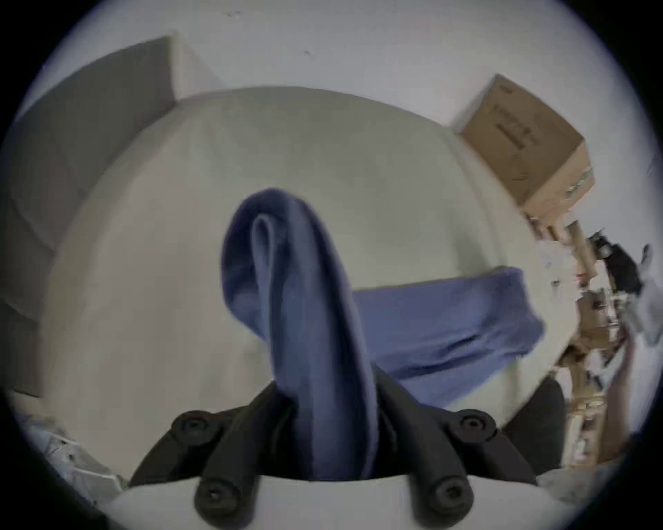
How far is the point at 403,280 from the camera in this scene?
0.222m

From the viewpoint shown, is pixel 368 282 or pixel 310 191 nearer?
pixel 368 282

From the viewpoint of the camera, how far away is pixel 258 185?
12.58 inches

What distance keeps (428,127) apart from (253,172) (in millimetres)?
469

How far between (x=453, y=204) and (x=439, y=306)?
0.190m

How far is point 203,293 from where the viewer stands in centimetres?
22.4

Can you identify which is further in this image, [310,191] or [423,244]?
[310,191]

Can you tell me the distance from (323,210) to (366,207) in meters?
0.063

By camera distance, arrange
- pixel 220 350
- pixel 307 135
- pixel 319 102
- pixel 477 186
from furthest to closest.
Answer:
pixel 319 102 > pixel 307 135 > pixel 477 186 > pixel 220 350

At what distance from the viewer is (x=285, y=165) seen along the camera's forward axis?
1.116ft

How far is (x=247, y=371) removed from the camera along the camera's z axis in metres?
0.190

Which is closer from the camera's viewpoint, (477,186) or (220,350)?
(220,350)

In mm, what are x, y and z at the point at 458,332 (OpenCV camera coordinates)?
(134, 70, 173)

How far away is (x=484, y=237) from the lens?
0.239m

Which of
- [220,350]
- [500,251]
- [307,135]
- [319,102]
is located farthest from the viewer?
[319,102]

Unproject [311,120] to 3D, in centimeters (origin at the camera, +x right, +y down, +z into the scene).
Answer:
(-5.6, -40.0, 44.1)

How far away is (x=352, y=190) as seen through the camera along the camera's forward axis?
0.961 ft

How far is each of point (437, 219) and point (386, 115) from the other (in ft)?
1.358

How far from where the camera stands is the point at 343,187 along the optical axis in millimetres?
298

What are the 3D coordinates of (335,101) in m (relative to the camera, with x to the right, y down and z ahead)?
(0.013, -0.567, 0.522)

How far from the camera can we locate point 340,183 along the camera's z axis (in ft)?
0.993

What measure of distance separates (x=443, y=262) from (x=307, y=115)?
0.544m

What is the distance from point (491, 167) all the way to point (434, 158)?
0.168 meters
